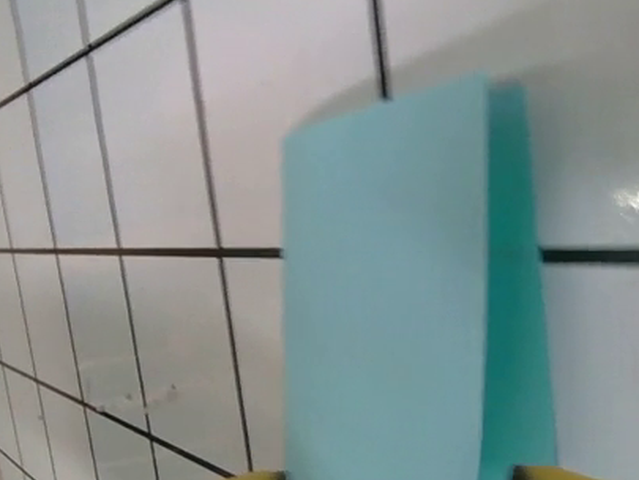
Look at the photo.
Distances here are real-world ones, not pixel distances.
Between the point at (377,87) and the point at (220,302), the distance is 4.8in.
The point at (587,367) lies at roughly 5.3in from the camera.
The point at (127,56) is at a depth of 11.5in.
